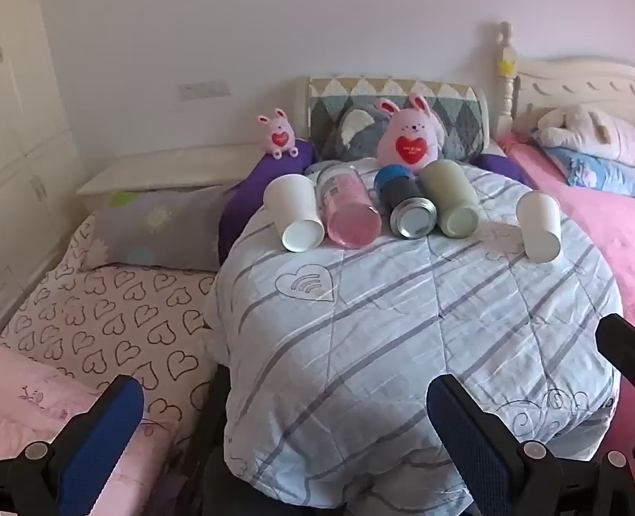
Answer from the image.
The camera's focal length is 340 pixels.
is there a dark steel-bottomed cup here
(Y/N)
Y
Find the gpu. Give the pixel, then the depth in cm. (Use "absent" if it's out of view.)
absent
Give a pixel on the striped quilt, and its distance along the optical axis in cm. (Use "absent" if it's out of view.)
(402, 314), 32.7 cm
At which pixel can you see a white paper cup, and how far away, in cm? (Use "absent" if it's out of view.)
(293, 219), 38.9 cm
